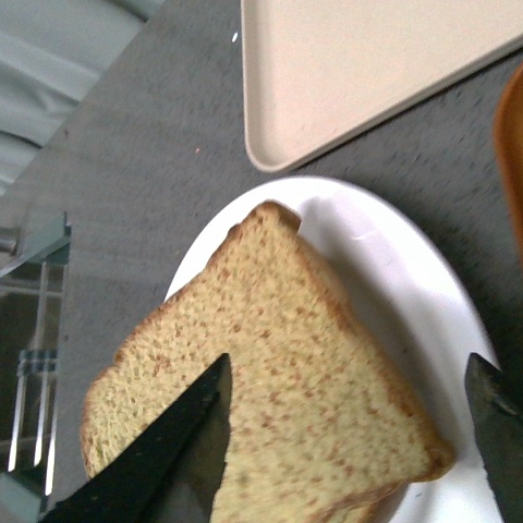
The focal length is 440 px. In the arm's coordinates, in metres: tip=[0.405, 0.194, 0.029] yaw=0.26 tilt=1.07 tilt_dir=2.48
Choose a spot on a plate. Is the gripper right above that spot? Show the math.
Plate: at (406, 294)
Going straight down, the gripper lands at: (455, 367)
Gap right in the image ~ -0.017 m
Gap up in the image ~ 0.025 m
Image right, in the arm's axes = (cos(yaw), sin(yaw)) = (cos(0.26), sin(0.26)) = (0.966, 0.257)
Image up, in the arm's axes = (-sin(yaw), cos(yaw)) = (-0.257, 0.966)
Move = gap right * image right + gap up * image up = -0.017 * (0.966, 0.257) + 0.025 * (-0.257, 0.966) = (-0.023, 0.020) m
New position = tip + move = (0.405, 0.194) + (-0.023, 0.020) = (0.382, 0.214) m
Distance to move = sqrt((-0.023)**2 + 0.020**2) = 0.030 m
Lined up (within 0.02 m)? 0.030 >= 0.02, so no
